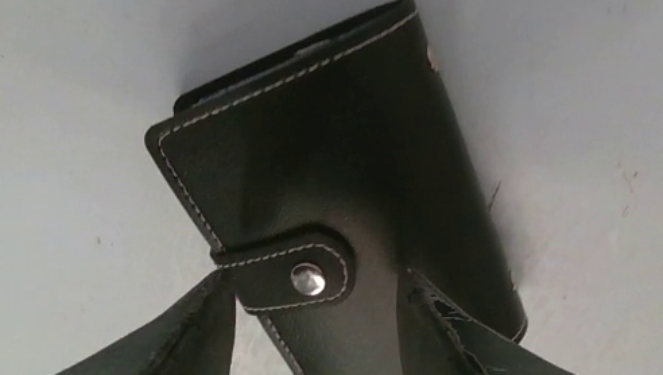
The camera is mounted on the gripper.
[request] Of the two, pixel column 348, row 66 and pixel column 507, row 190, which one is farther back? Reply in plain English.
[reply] In terms of distance to the camera, between pixel column 348, row 66 and pixel column 507, row 190 the larger belongs to pixel column 507, row 190.
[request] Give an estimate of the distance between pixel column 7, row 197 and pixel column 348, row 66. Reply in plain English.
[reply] In the real scene, pixel column 7, row 197 and pixel column 348, row 66 are separated by 12 cm, point to point.
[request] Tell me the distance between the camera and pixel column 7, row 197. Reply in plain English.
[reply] Looking through the camera, pixel column 7, row 197 is about 19 cm away.
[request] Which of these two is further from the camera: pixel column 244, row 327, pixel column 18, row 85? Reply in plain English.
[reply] Ranking pixel column 244, row 327 and pixel column 18, row 85 by depth, the farther comes out as pixel column 244, row 327.
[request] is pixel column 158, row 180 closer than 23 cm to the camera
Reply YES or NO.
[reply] YES
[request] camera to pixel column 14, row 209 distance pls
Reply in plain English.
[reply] The depth at pixel column 14, row 209 is 19 cm.
